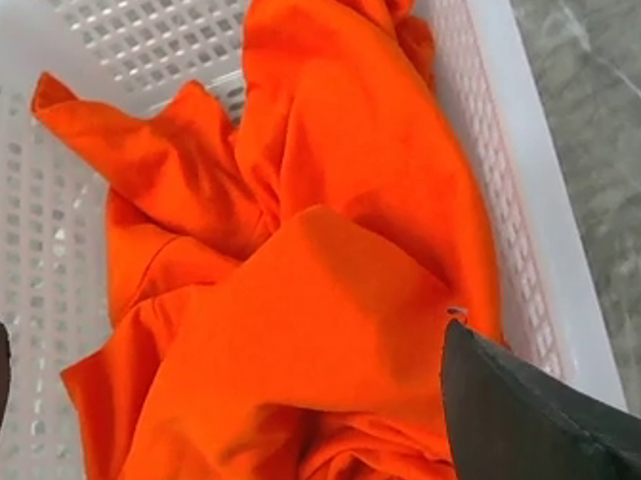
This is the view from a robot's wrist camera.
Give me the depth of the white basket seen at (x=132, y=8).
Depth: 40 cm.
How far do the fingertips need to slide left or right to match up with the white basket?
It comes to 6 cm to the left.
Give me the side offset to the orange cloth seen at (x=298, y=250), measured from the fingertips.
Something like 2 cm to the right.
